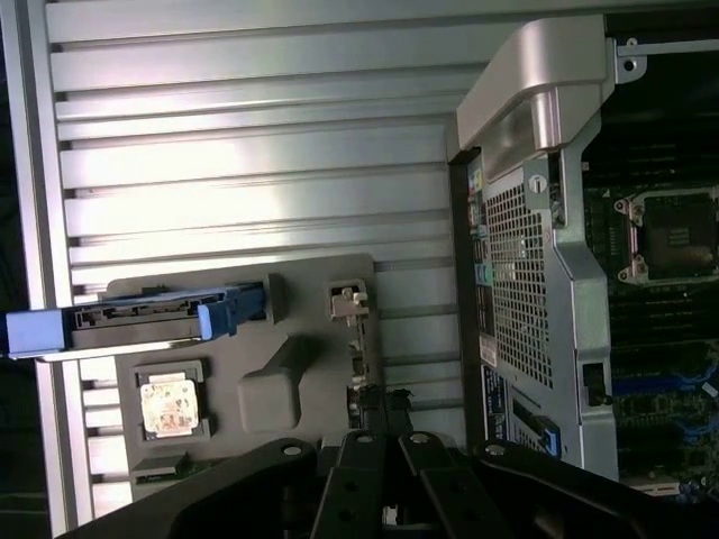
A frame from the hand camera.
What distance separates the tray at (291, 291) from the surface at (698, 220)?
Estimated: 333mm.
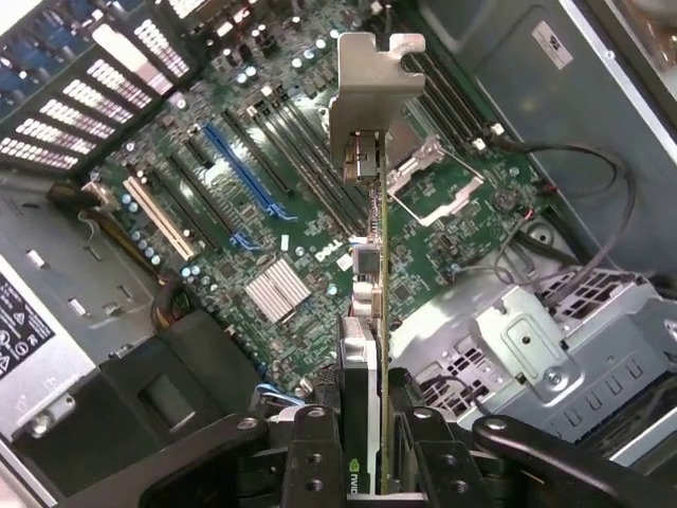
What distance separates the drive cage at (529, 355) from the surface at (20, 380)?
Estimated: 326mm.
